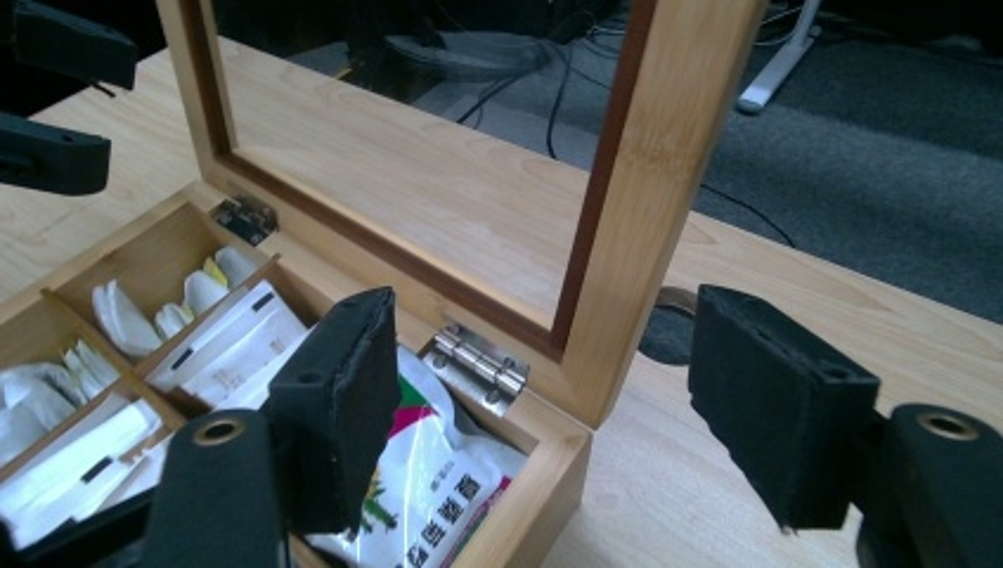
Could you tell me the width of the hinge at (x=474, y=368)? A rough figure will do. 2 centimeters
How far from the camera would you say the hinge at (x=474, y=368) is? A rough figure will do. 18 centimeters
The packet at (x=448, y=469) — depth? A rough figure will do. 17 centimeters
